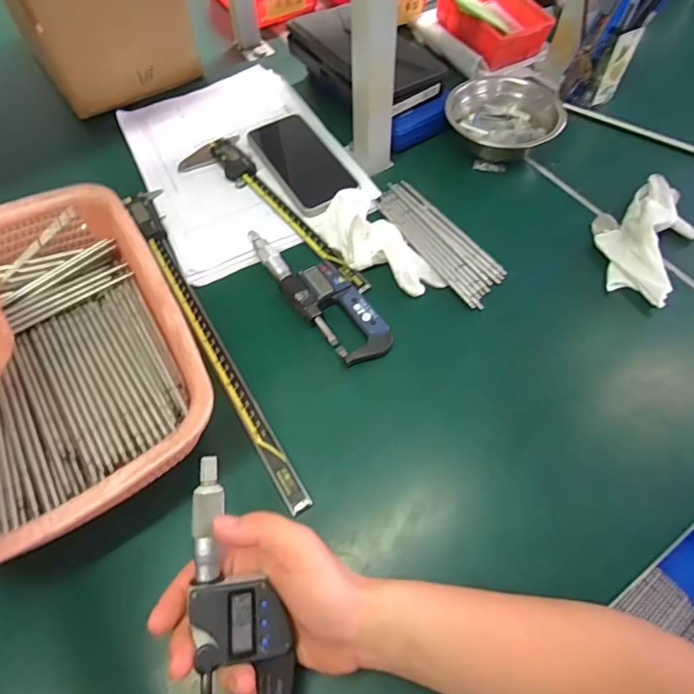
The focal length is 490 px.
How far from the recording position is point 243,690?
0.274 m

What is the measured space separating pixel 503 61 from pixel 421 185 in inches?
9.65

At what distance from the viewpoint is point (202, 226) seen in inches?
20.19

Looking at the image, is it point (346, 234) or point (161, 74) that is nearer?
point (346, 234)

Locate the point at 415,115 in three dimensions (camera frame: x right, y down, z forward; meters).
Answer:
(0.078, -0.263, 0.529)

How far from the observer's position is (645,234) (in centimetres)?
44.5

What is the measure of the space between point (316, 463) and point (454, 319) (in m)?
0.181

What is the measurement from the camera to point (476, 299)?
0.452 meters

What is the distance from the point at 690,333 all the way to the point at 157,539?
486mm

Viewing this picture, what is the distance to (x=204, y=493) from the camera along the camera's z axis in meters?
0.301

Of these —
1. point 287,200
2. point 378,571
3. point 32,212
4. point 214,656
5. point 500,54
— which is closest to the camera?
point 214,656

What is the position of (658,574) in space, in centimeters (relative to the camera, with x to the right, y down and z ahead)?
(52.9, 38.2, 84.7)

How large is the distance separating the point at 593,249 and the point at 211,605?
44.3 cm

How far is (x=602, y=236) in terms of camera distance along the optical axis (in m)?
0.467

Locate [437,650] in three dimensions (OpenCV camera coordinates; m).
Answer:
(0.050, 0.165, 0.281)

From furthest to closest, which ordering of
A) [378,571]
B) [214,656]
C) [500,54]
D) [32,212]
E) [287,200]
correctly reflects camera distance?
[500,54] > [287,200] > [32,212] > [378,571] > [214,656]

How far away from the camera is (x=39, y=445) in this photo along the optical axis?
390 mm

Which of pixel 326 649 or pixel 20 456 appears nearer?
pixel 326 649

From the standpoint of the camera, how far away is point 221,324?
45.5cm

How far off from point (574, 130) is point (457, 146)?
163 millimetres

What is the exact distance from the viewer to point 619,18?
49.6 centimetres

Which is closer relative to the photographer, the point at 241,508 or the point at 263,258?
the point at 241,508

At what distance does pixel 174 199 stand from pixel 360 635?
1.489ft
